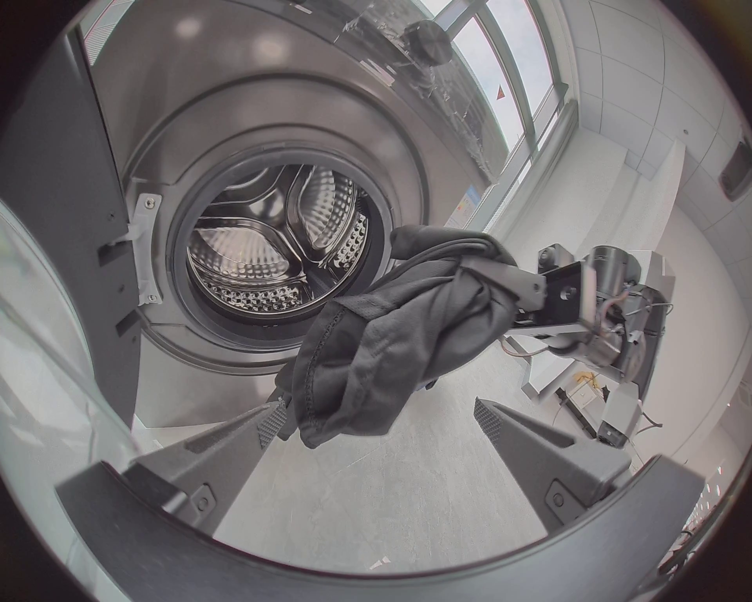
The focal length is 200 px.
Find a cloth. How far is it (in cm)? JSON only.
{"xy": [372, 348], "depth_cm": 11.8}
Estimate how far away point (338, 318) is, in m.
0.13
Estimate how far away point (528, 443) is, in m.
0.05
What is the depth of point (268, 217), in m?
0.44
